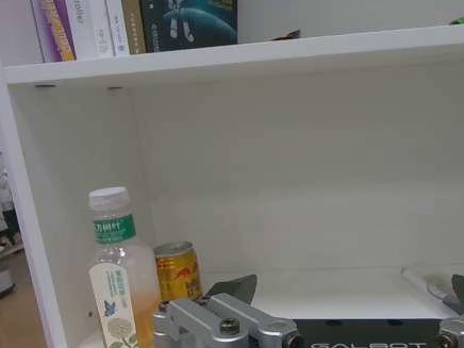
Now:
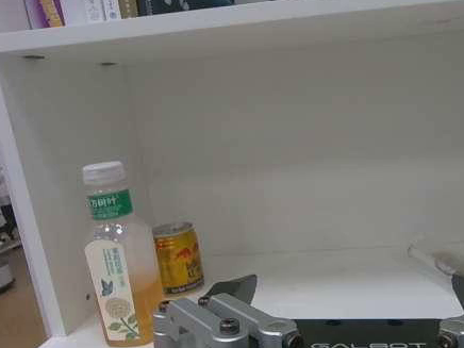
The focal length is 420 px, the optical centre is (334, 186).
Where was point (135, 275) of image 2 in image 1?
[137, 296]
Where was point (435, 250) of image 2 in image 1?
[427, 273]
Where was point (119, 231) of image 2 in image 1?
[122, 254]
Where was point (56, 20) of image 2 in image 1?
[68, 52]
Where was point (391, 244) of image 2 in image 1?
[385, 264]
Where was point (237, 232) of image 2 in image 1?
[236, 250]
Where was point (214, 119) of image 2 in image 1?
[215, 141]
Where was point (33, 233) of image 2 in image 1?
[41, 256]
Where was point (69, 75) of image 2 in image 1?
[78, 100]
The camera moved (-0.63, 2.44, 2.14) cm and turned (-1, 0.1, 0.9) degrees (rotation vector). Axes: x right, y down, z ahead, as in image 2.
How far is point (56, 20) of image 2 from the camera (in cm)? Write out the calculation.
Match in image 1: (68, 52)
Lens distortion: small
Without the rotation = (68, 52) rotated by (1, -0.1, -0.9) degrees = (63, 48)
Parallax in y = 48 − 20 = 28 px
Pixels from centre = 48 − 186 = -138 px
Depth = (focal length × move down − pixels from centre × move ahead) ÷ parallax = (420 × 2.44 − (-138) × 2.14) ÷ 28 = (1024.8 − (-295.32)) ÷ 28 = 1320.12 ÷ 28 = 47.1 cm
